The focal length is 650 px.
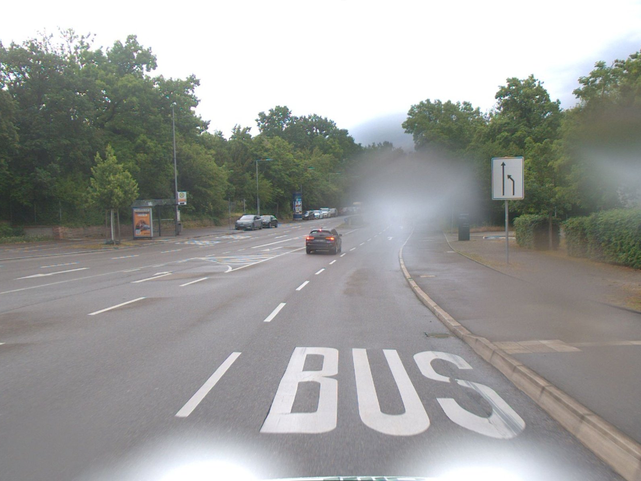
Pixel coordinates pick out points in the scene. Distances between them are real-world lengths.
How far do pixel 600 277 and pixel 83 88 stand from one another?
1683 inches

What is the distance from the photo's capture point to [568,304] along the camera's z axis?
43.4 feet

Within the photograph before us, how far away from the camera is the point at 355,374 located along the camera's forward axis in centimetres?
722

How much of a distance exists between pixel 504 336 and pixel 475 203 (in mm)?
57596

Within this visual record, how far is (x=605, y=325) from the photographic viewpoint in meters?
9.81

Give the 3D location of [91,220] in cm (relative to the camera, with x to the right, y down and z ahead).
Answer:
(-1750, -147, 5014)

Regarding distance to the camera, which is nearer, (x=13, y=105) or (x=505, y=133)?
(x=13, y=105)

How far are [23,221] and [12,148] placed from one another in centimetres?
775

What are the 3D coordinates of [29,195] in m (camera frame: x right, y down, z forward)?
(-20.45, -3.05, 46.08)

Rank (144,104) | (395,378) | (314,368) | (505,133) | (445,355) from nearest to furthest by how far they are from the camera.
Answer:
(395,378), (314,368), (445,355), (144,104), (505,133)

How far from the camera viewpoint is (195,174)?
71.1 m

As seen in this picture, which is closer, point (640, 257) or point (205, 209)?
point (640, 257)

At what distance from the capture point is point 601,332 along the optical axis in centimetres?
909

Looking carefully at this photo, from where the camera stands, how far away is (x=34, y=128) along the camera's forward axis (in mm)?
46334

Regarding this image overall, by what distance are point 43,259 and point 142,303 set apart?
56.2ft

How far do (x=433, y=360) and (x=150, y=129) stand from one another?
5473 centimetres

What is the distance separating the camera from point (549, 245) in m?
34.7

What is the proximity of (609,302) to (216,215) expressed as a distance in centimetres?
6701

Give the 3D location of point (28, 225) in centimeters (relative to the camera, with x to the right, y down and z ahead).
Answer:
(-2098, -101, 4712)

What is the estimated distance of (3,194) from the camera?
46693 millimetres

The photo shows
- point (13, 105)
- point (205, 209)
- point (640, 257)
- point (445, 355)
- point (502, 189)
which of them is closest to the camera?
point (445, 355)

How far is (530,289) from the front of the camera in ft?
54.6

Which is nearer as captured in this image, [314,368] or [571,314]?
[314,368]
